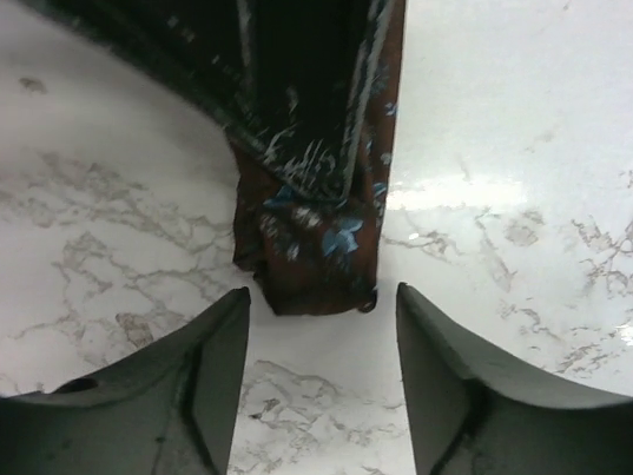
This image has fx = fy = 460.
**Question:** the depth at pixel (197, 292)?
A) 0.09 m
B) 0.06 m
C) 0.03 m
D) 0.15 m
**Answer:** D

**Question:** What distance is pixel (382, 127) from the camera at?
A) 0.19 m
B) 0.13 m
**Answer:** B

**Question:** Distance of pixel (477, 58) from the lens?
A) 0.24 m
B) 0.13 m
**Answer:** B

**Question:** distance camera pixel (631, 124)
A) 1.33 m
B) 0.63 m
C) 0.14 m
D) 0.30 m
**Answer:** C

**Question:** Figure out the depth difference between pixel (130, 292) and the closer pixel (291, 20)
A) 0.13 m
B) 0.07 m
**Answer:** B

**Question:** Quick one: depth of pixel (556, 2)?
A) 0.06 m
B) 0.28 m
C) 0.13 m
D) 0.03 m
**Answer:** C

**Question:** need distance pixel (130, 292) to pixel (556, 2)
A) 0.08 m
B) 0.31 m
C) 0.04 m
D) 0.16 m
**Answer:** D

